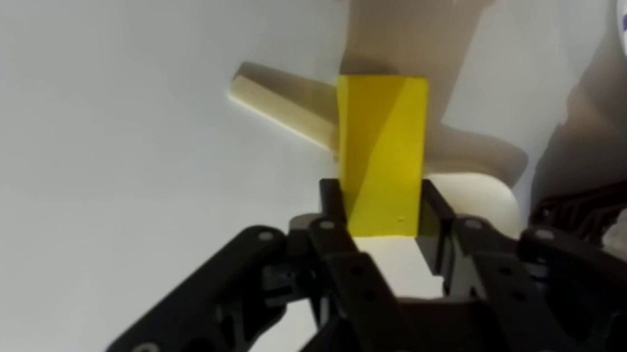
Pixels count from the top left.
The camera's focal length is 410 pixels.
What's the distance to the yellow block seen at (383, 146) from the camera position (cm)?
Roughly 15.8 cm.
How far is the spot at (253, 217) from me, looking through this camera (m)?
Roughly 0.181 m from the viewpoint.
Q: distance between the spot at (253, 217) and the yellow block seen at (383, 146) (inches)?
About 2.5 in, straight-line.
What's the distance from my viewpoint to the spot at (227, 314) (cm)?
The camera is 9.4 cm from the spot at (227, 314).
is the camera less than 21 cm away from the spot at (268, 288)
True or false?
True
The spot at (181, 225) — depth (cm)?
Somewhere near 17.4 cm.
